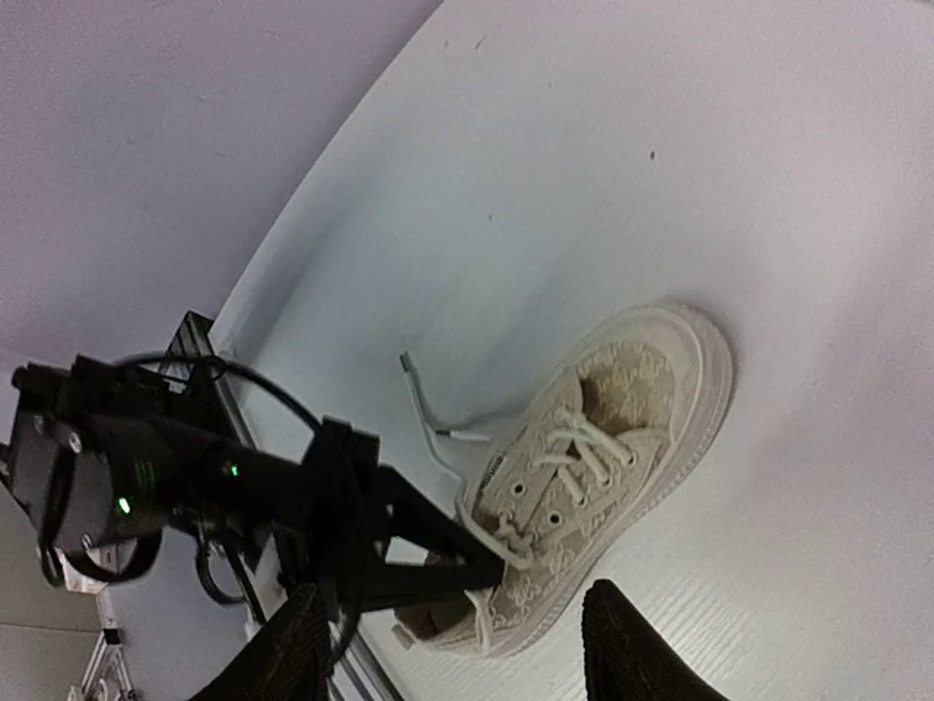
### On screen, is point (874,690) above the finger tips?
No

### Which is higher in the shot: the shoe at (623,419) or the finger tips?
The shoe at (623,419)

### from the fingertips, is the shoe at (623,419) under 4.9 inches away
No

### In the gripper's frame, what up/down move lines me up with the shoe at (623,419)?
Down by 2.7 inches

